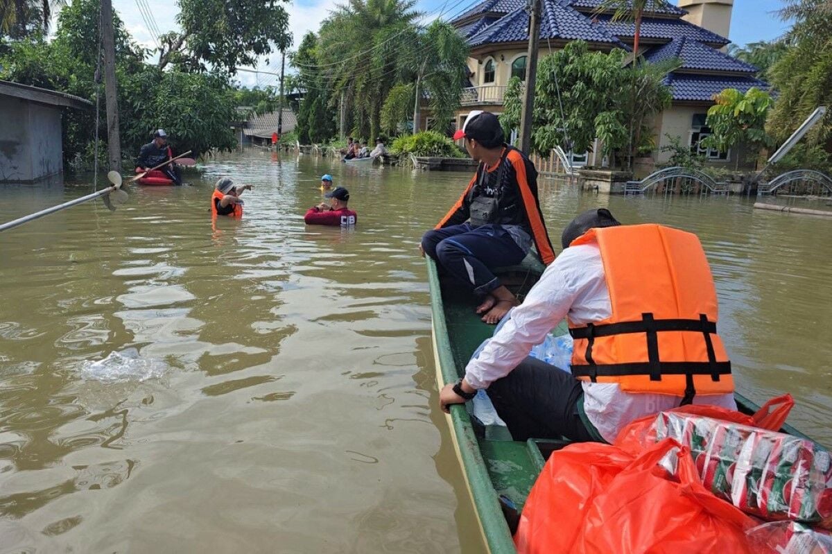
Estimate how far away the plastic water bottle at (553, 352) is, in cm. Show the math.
Edges: (530, 352), (572, 352)
Actual span ≈ 25.5 cm
Apparent span = 572 - 530 = 42 px
Focal length ≈ 640 px
Distance = focal length · actual span / apparent span = 640 · 25.5 / 42 = 388.6 cm
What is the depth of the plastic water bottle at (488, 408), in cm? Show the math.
Edges: (479, 389), (501, 426)
Actual span ≈ 21.3 cm
Apparent span = √((501 - 479)² + (426 - 389)²) = 43 px
Distance = focal length · actual span / apparent span = 640 · 21.3 / 43 = 317.0 cm
